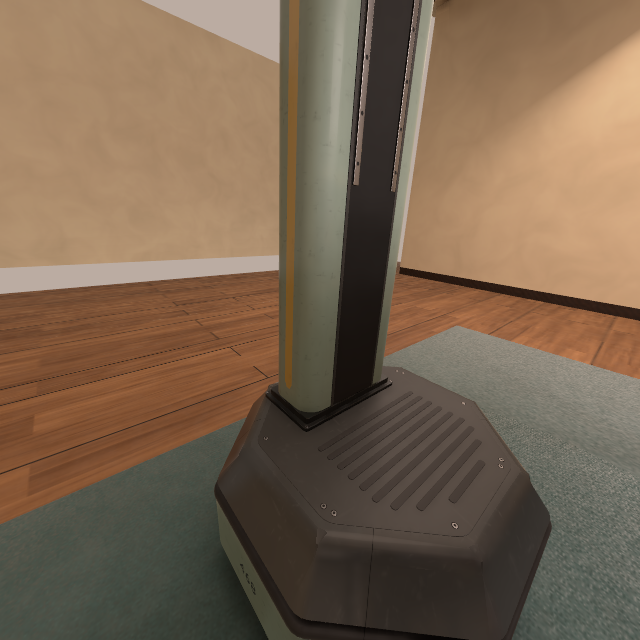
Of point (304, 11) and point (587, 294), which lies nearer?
point (304, 11)

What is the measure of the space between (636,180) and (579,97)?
0.79m

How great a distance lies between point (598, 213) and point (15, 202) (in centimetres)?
526.2

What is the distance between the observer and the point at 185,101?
348.5 cm

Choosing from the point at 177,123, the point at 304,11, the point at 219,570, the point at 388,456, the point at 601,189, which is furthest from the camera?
the point at 177,123

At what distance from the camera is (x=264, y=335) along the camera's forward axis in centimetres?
156.7

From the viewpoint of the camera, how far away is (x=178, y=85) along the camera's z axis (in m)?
3.40

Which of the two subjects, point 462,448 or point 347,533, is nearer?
point 347,533

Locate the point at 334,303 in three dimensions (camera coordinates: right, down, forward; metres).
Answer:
(0.023, -0.026, 0.456)

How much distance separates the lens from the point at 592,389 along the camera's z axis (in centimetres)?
116.4

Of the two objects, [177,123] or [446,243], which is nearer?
[446,243]

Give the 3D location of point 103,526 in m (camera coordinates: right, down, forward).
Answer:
(-0.433, 0.413, 0.570)

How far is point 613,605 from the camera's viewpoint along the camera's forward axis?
48.9 centimetres

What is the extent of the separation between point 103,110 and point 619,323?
202.68 inches

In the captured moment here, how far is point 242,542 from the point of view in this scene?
39.2 cm

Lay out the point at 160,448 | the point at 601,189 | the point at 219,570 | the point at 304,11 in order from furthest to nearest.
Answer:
the point at 601,189, the point at 160,448, the point at 219,570, the point at 304,11

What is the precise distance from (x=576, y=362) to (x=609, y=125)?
203.5 cm

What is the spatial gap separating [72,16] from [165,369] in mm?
3875

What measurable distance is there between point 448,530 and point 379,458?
0.12 metres

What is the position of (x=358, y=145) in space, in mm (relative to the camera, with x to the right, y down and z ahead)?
(53, -241, 393)

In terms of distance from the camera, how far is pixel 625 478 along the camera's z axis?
0.75 m

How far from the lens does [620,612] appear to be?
48.0 centimetres

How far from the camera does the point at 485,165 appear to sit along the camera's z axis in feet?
9.12
